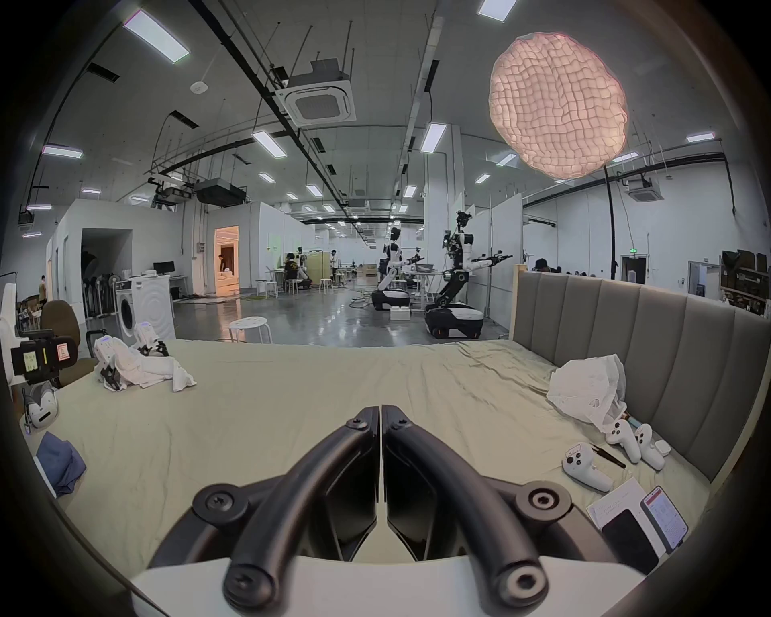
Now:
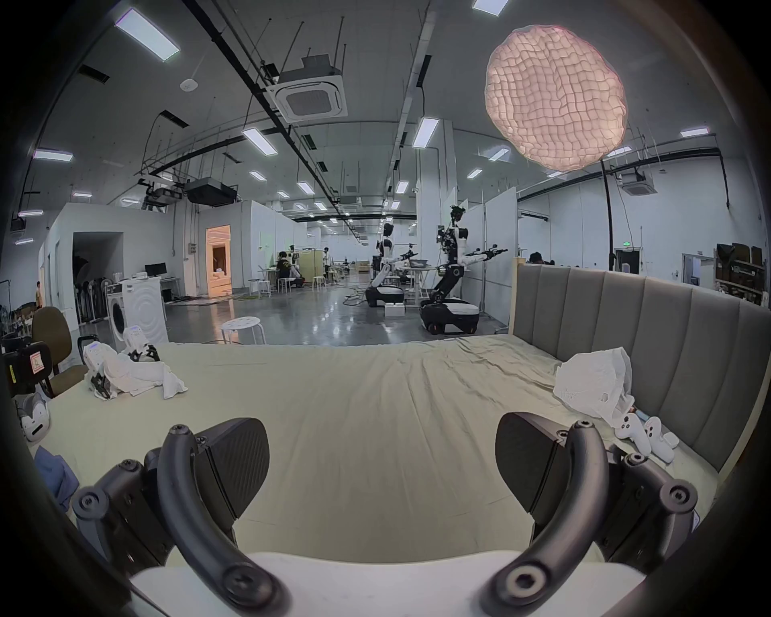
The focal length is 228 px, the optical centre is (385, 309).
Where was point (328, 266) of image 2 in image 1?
[335, 269]
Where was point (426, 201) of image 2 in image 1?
[434, 205]
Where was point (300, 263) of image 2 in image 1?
[307, 265]
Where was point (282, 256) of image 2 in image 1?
[290, 257]
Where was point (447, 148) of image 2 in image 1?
[455, 152]
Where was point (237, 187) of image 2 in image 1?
[246, 188]
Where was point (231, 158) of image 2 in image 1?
[241, 160]
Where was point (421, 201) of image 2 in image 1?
[429, 205]
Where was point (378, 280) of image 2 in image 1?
[385, 283]
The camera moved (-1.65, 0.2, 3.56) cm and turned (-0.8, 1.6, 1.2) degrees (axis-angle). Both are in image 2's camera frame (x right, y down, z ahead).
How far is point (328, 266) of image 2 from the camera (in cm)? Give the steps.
Match in image 1: (335, 269)
Lens distortion: small
Without the rotation = (335, 269) rotated by (0.8, -1.6, -1.2) degrees = (327, 267)
Shift in x = 327 − 328 = -1 px, too small to triangulate
Depth ≈ 677.0 cm
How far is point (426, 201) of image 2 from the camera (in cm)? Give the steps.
Match in image 1: (434, 205)
Lens distortion: too large to triangulate
Depth ≈ 559.4 cm
